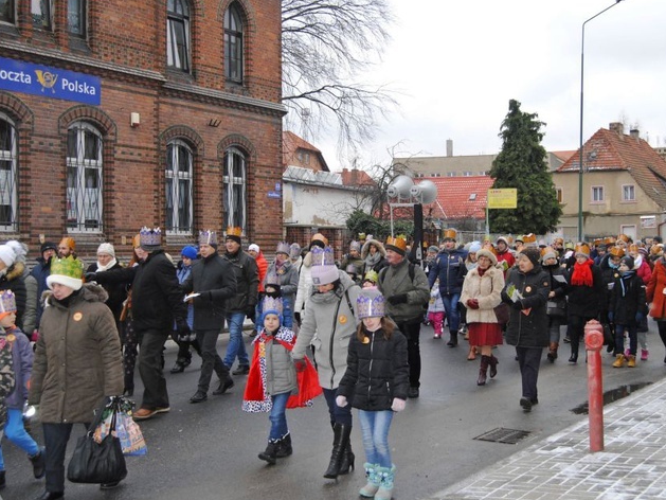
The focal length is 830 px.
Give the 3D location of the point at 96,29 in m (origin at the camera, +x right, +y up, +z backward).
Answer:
(-5.11, 4.78, -18.07)

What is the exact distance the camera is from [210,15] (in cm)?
2115

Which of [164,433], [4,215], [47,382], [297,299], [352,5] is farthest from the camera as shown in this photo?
[352,5]

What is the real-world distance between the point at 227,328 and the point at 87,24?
7260mm

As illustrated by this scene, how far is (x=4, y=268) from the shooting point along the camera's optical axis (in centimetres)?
880

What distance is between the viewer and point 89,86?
17944 mm

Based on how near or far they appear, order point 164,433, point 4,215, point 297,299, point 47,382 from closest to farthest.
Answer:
point 47,382
point 164,433
point 297,299
point 4,215

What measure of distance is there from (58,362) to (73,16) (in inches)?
537

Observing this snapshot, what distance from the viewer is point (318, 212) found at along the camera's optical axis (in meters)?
38.1

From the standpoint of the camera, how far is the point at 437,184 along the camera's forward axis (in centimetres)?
6991

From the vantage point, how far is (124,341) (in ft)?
35.1

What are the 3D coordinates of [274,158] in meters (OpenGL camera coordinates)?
(-1.64, 2.58, -23.46)

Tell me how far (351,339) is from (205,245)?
165 inches

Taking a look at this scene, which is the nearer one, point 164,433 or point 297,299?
point 164,433

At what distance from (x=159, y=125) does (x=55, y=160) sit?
3.23 meters

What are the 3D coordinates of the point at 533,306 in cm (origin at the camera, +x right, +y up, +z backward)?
(234, -66, -975)

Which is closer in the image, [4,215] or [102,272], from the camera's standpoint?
[102,272]

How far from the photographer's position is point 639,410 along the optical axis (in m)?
9.07

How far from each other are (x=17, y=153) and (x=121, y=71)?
124 inches

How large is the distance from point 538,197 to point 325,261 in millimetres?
41571

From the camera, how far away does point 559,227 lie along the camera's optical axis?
197 ft

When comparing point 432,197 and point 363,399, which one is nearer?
point 363,399

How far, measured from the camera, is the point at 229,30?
22.1 metres
